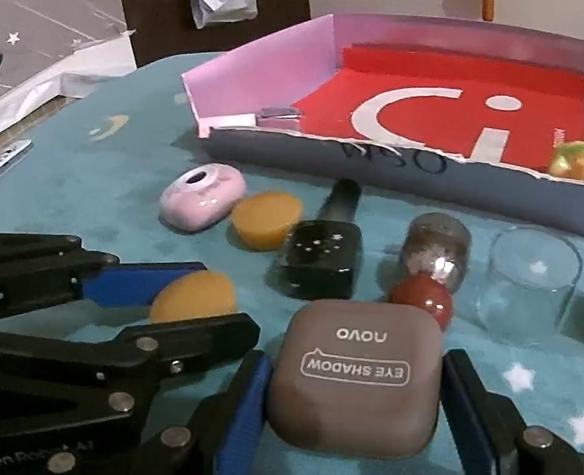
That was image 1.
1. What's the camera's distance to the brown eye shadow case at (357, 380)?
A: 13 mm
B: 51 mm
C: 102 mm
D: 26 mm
C
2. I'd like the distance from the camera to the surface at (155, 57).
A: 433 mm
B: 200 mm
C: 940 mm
C
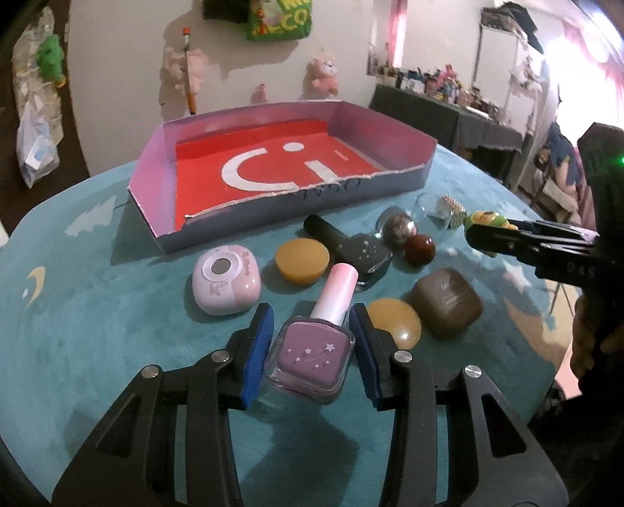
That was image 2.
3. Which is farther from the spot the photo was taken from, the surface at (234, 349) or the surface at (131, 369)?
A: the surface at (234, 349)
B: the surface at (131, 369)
B
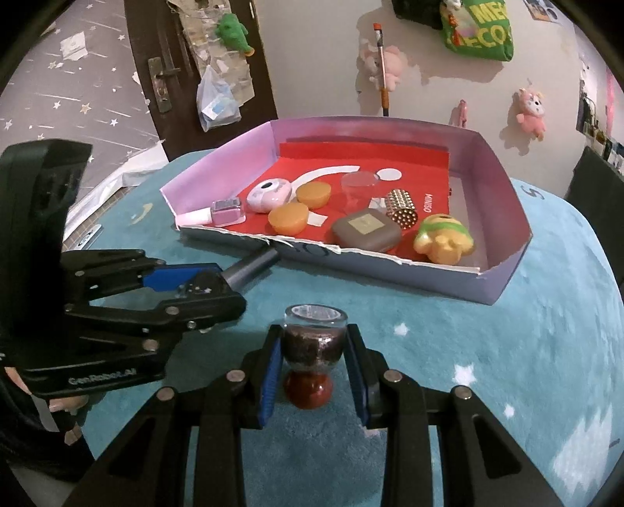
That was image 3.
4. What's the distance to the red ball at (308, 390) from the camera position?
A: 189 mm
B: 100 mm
B
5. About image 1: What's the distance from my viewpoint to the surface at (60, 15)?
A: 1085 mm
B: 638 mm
B
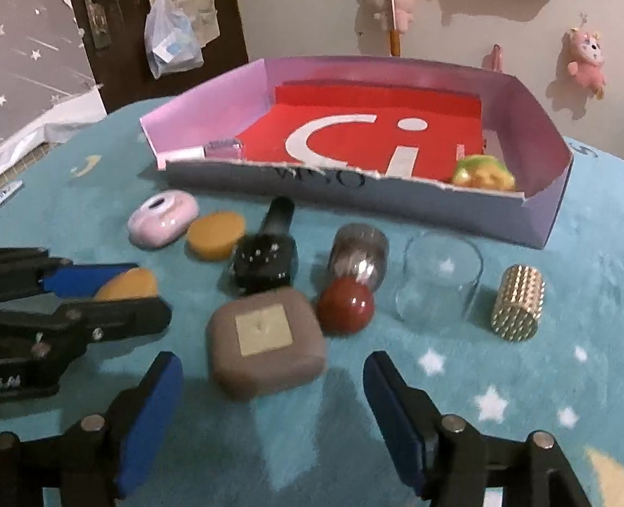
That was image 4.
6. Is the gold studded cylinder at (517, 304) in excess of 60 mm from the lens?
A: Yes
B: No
A
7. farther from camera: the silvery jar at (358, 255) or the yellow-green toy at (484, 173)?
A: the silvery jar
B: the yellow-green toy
B
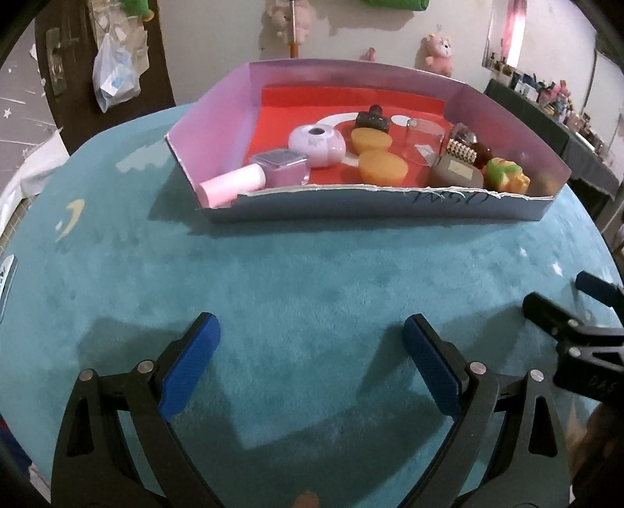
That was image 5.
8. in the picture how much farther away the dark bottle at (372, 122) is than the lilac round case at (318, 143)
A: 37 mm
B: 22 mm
A
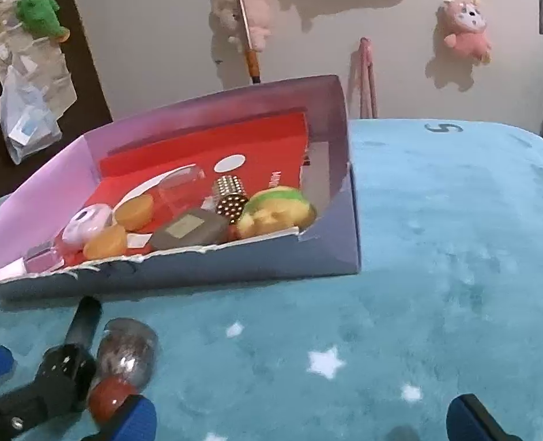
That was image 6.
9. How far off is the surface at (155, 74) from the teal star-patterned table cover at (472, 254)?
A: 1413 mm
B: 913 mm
A
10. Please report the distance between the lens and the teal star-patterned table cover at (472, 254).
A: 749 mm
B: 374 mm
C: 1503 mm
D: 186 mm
D
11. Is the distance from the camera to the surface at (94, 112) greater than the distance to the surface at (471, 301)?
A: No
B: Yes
B
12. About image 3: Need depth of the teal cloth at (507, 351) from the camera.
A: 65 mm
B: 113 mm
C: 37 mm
B
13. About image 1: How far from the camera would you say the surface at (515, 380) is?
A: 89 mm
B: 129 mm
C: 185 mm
B
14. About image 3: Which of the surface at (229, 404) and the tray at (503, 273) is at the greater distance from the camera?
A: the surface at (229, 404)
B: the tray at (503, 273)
B
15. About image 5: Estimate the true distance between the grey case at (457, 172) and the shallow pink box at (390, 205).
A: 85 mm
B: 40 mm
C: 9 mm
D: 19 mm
A
